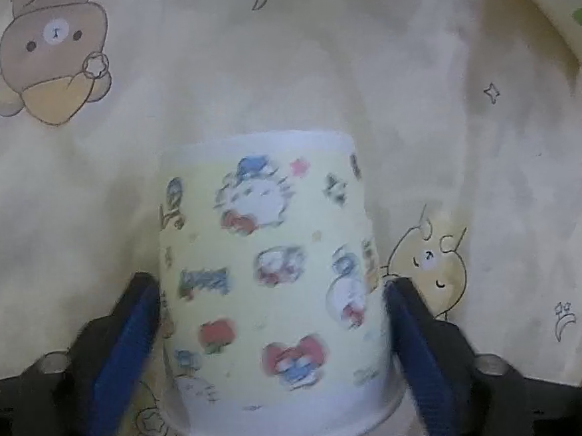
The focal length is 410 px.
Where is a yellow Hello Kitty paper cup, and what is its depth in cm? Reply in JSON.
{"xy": [274, 316], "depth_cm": 8.3}
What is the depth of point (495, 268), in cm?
16.0
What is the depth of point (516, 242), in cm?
16.2
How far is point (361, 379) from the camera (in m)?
0.09
